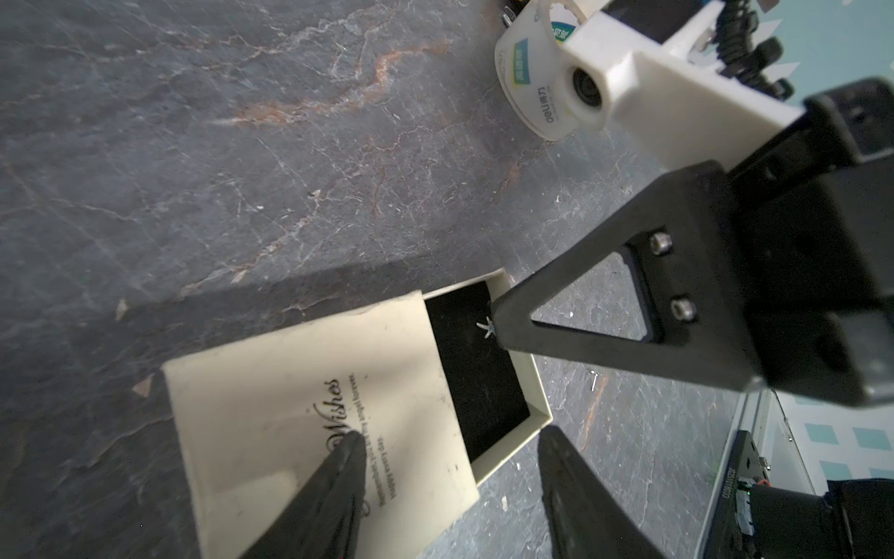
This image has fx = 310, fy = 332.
**Question:** how to center the jaws on the box at (396, 369)? left or right, up or down, how much
[inches]
**Answer:** 0.8 inches left, then 0.3 inches up.

**Question:** Looking down the gripper's axis, how far ahead of the tips is the box at (396, 369), in inches?
**Answer:** About 0.9 inches.

